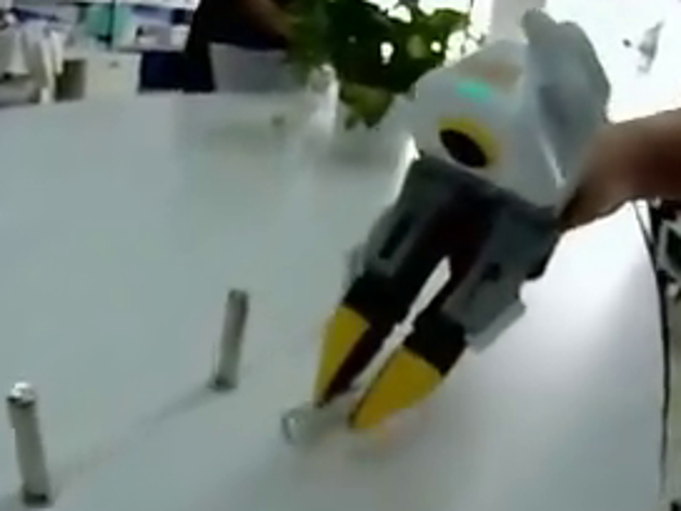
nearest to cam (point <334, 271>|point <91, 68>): Point <334, 271>
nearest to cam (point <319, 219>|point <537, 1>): Point <319, 219>
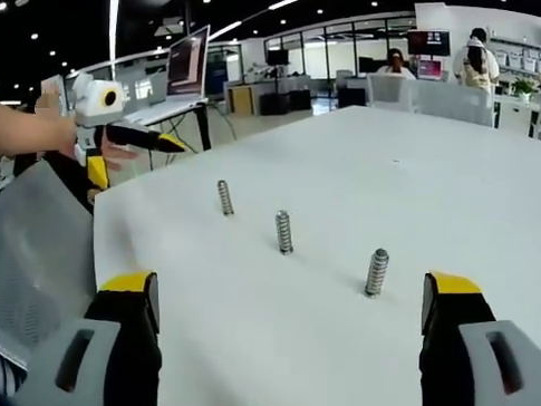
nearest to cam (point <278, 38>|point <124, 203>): Point <124, 203>
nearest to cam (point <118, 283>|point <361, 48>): Point <118, 283>
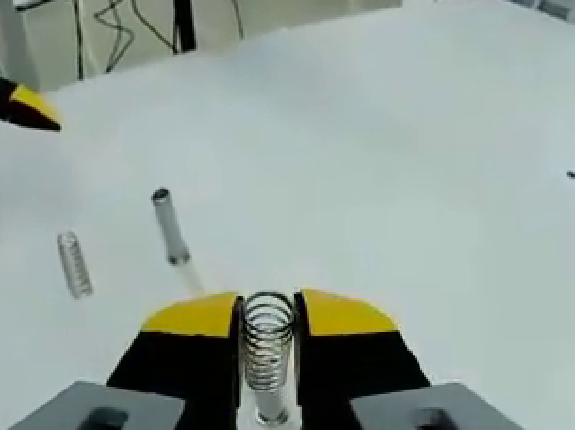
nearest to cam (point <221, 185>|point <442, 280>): Point <442, 280>
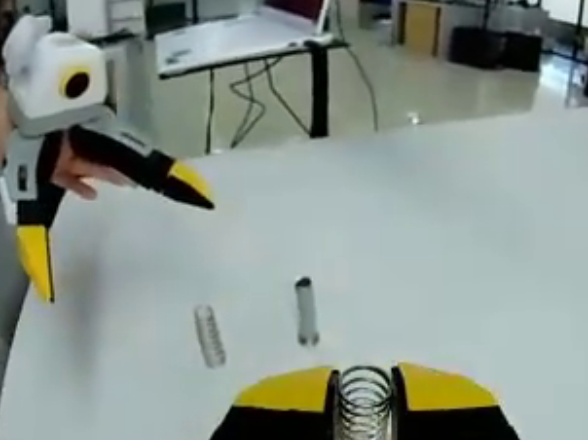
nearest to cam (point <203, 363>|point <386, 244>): Point <203, 363>
